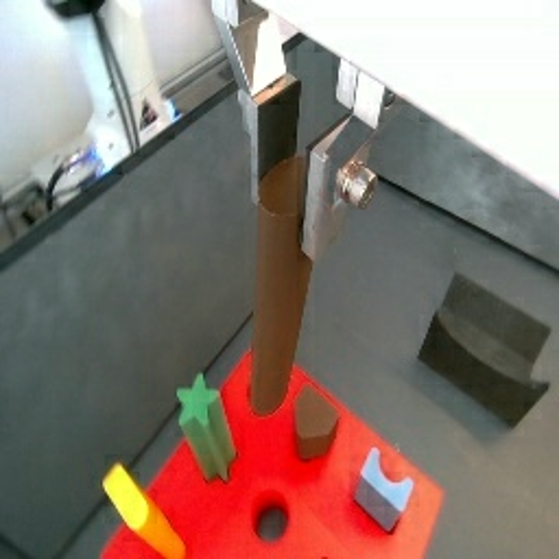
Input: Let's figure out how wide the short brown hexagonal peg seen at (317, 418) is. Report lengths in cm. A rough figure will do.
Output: 4 cm
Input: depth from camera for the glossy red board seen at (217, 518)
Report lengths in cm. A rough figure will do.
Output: 32 cm
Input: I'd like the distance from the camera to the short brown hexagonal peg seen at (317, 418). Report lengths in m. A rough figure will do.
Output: 0.31 m
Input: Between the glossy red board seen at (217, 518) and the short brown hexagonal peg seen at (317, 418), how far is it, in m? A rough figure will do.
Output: 0.12 m
